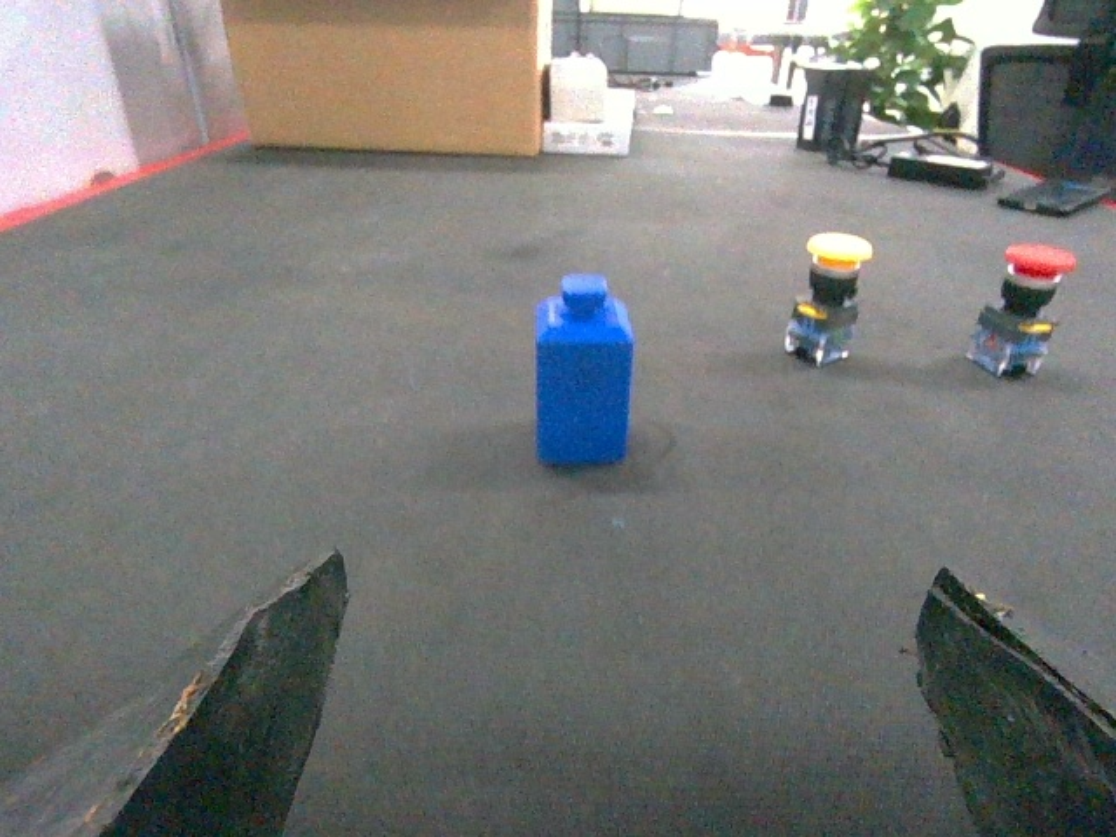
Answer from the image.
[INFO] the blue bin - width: 45 millimeters.
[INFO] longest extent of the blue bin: 95 millimeters.
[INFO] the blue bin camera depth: 335 millimeters.
